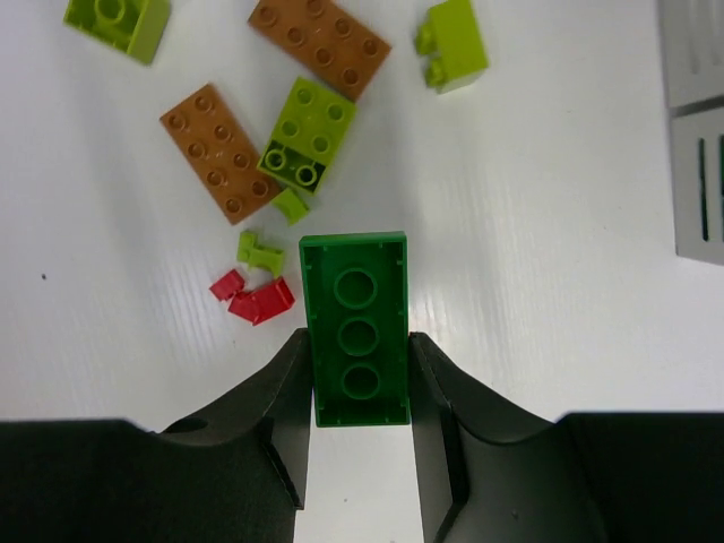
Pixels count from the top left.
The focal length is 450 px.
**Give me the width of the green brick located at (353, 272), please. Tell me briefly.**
I'd put it at 3.0 cm.

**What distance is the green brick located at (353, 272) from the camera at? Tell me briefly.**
Close to 13.2 cm.

